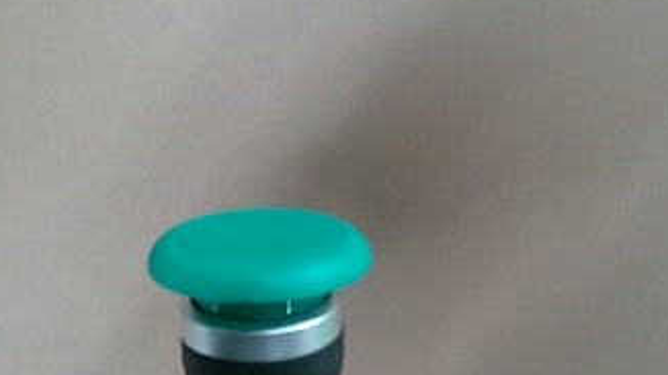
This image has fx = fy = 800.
Prompt: Give an estimate of the overall length of the green-capped button at [253, 257].
Response: 0.038 m

